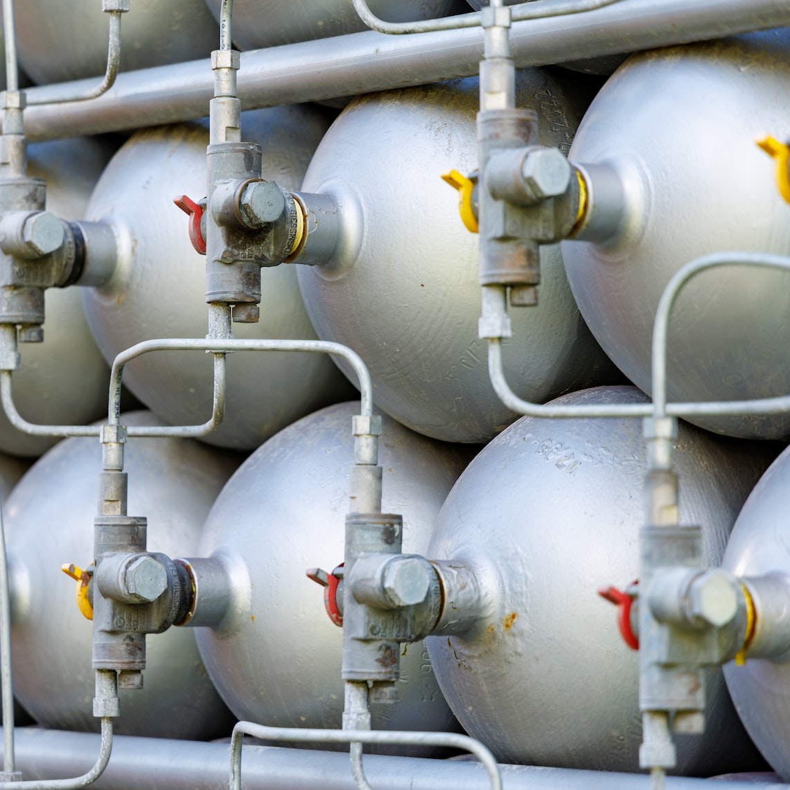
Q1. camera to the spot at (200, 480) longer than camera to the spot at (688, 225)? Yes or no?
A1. Yes.

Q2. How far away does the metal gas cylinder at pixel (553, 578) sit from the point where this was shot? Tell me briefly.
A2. Around 5.9 feet.

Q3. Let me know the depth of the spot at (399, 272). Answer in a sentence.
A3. It's 6.2 feet away.

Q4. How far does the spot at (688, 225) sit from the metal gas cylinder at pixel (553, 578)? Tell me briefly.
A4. Straight line: 0.8 feet.

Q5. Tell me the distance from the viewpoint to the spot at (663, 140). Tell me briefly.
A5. Approximately 5.8 feet.

